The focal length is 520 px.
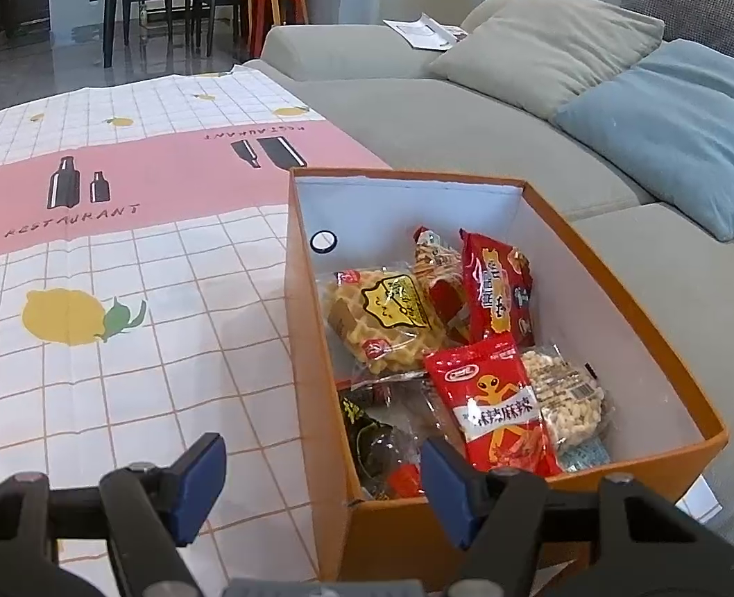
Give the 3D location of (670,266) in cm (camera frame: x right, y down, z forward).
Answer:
(39.3, -4.5, 59.0)

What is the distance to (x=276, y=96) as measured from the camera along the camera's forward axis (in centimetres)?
96.3

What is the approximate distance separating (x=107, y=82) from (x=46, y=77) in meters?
0.58

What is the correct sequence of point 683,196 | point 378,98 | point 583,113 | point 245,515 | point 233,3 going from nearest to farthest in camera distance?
point 245,515, point 683,196, point 583,113, point 378,98, point 233,3

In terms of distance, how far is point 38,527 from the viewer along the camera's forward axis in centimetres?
6.2

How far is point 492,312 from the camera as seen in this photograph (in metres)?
0.38

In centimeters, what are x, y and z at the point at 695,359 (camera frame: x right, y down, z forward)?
(33.9, 5.8, 45.5)

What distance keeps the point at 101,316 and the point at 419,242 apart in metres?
0.28

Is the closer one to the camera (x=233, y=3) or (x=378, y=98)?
(x=378, y=98)

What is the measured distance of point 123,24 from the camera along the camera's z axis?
3.45 metres

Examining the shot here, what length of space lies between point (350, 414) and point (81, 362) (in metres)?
0.22

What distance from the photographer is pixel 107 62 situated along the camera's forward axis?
289.6cm

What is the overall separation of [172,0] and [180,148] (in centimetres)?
370.8

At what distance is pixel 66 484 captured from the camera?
10.90 inches

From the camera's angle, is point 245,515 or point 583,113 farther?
point 583,113

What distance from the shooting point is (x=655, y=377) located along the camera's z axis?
0.29 m

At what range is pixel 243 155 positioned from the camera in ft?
2.32

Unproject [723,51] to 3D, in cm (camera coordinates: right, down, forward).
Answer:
(80.7, -55.4, 86.2)

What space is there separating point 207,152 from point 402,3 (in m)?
2.40

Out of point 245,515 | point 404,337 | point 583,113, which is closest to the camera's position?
point 245,515

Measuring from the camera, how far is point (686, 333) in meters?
0.49

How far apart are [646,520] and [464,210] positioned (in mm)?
400

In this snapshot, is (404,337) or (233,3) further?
(233,3)
